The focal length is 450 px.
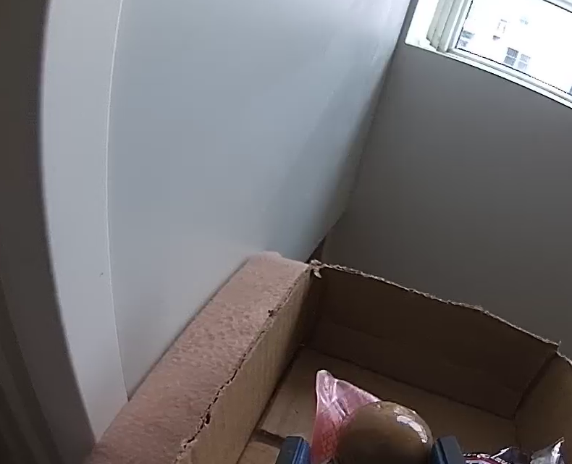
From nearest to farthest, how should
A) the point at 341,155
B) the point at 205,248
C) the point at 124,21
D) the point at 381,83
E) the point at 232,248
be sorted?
the point at 124,21 → the point at 205,248 → the point at 232,248 → the point at 341,155 → the point at 381,83

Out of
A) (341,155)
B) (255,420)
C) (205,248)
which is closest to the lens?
(255,420)

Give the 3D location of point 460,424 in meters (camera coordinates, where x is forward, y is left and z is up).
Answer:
(0.235, -0.105, -0.115)

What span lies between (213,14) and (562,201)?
2.216ft

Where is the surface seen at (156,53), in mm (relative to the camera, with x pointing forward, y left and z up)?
(176, 57, 78)

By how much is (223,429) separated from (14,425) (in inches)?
7.04

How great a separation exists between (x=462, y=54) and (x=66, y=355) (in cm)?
144.6

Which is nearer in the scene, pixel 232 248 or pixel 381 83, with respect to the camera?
pixel 232 248

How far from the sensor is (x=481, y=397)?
0.25 m

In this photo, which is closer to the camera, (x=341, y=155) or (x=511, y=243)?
(x=341, y=155)

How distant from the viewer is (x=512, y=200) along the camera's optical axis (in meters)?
0.69

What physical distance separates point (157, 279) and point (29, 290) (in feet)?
0.32

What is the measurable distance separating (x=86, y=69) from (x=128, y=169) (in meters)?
0.06

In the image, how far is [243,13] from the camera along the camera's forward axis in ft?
0.75

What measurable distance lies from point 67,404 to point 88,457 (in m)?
0.03

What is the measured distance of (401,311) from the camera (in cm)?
25.3

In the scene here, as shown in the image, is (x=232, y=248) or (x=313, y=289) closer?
(x=313, y=289)

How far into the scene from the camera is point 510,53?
125.5 cm

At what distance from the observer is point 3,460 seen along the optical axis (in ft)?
0.90

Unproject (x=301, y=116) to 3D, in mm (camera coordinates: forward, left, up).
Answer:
(398, -11, 106)

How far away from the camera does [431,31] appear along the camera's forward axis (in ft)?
4.09

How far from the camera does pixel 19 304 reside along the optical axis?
0.16 m

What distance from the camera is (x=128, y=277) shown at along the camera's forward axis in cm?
21.4
